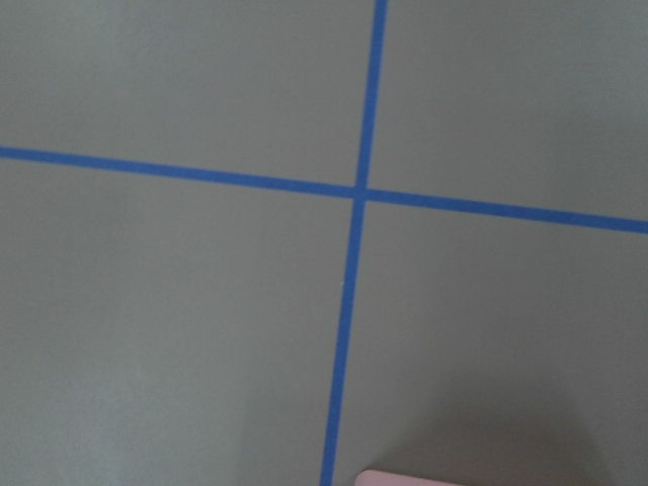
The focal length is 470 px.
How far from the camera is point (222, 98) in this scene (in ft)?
1.285

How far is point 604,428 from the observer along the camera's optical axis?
0.368 meters

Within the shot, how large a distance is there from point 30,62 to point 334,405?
1.281 feet

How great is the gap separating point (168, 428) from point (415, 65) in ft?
1.188

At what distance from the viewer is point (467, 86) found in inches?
14.83

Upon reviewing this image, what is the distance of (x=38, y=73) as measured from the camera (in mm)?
404

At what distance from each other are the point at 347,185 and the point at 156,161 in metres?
0.162

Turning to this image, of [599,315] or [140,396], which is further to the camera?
[140,396]

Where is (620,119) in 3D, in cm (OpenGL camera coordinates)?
(23.2, 9.9, -36.8)

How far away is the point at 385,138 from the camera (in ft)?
1.251

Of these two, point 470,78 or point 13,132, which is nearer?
point 470,78

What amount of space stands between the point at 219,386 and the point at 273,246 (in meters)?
0.125

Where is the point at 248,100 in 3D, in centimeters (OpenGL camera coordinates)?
(-6.3, 12.0, -39.0)

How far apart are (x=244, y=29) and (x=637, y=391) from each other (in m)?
0.428

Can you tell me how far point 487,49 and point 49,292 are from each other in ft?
1.366

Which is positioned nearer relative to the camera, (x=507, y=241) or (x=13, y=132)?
(x=507, y=241)

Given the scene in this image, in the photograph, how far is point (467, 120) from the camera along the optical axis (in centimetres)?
37.6

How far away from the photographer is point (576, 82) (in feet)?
1.215

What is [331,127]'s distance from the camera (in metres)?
0.385

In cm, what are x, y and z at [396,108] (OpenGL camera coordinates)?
(5.8, 11.1, -38.1)

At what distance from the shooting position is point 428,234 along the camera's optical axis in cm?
37.9
